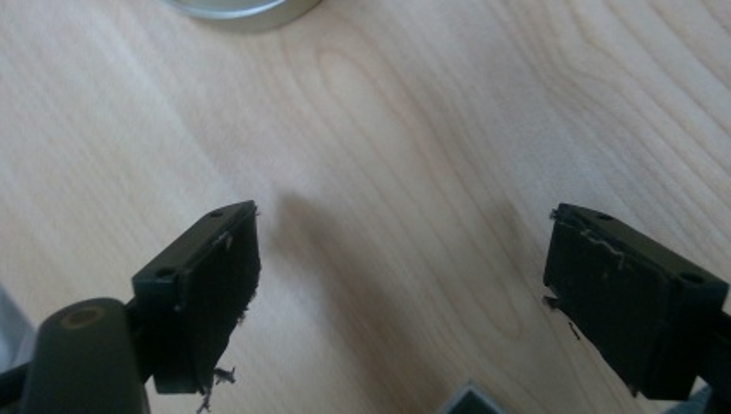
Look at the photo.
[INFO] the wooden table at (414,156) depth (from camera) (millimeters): 114
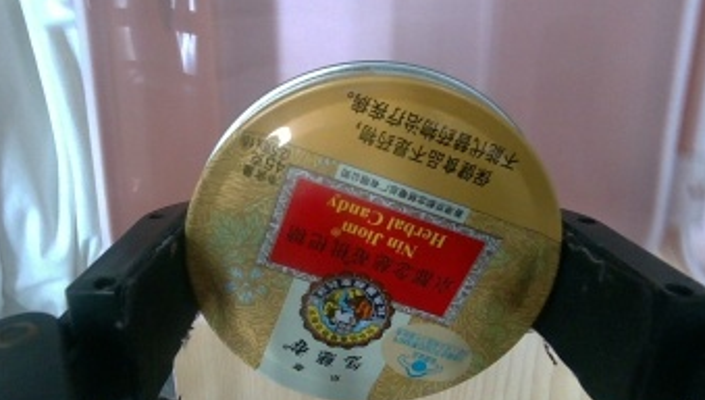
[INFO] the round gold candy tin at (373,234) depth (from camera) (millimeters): 78
